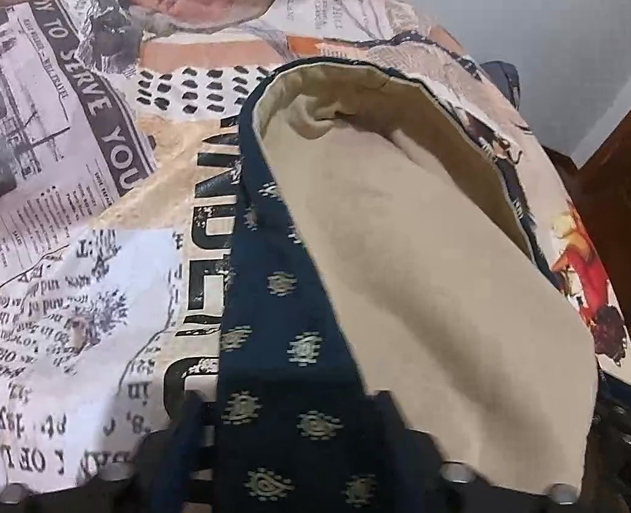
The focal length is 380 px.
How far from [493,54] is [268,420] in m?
1.470

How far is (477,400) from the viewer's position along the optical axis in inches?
4.41

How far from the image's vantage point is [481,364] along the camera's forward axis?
0.375ft

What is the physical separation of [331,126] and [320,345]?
11.7 centimetres

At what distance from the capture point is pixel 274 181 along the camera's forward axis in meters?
0.134

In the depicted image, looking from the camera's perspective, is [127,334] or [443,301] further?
[127,334]

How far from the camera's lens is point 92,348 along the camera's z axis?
0.139m

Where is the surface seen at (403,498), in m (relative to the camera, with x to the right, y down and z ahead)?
(0.020, 0.050, 0.066)

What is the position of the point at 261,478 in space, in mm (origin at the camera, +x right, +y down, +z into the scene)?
(-14, 59, 87)

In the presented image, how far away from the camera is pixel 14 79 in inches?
6.38

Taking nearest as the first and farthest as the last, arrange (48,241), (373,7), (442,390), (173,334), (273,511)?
(273,511) < (442,390) < (173,334) < (48,241) < (373,7)

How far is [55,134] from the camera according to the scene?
0.177m

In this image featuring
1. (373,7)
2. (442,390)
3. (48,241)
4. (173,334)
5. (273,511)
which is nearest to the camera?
(273,511)

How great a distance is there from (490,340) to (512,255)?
0.044m

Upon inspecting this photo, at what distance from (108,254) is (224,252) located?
64 mm

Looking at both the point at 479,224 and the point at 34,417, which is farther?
the point at 479,224

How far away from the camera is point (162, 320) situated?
0.550 feet

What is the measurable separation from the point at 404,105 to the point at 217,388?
0.155 metres

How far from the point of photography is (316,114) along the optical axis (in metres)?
0.177

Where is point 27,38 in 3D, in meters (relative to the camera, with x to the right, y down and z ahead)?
(-0.194, -0.164, 0.171)

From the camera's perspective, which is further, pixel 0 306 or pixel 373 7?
pixel 373 7

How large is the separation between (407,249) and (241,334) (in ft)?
0.225

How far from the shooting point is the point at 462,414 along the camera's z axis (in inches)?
4.41
